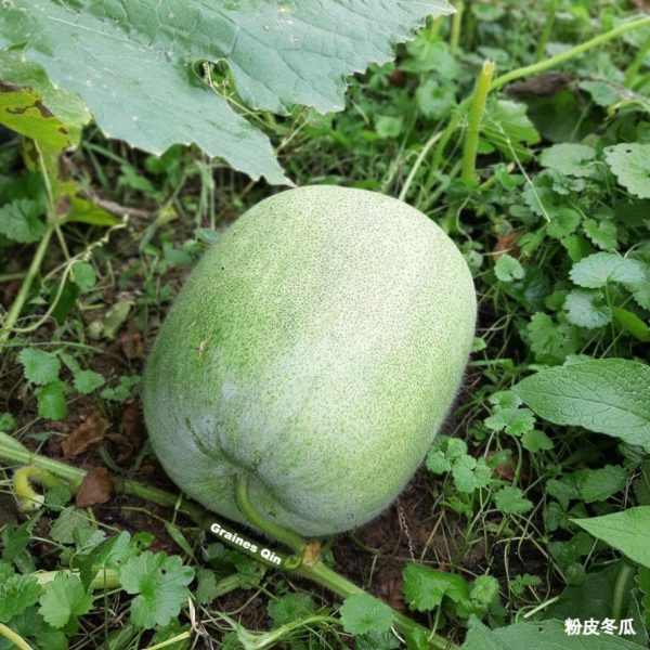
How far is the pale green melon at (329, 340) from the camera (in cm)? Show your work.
Opposite edges: (309, 185), (309, 537)
Physical size ≈ 25.2 cm
Size in pixels = 537 − 185 = 352 px
Focal length ≈ 1050 px
Depth = focal length × physical size / size in pixels = 1050 × 25.2 / 352 = 75.2 cm
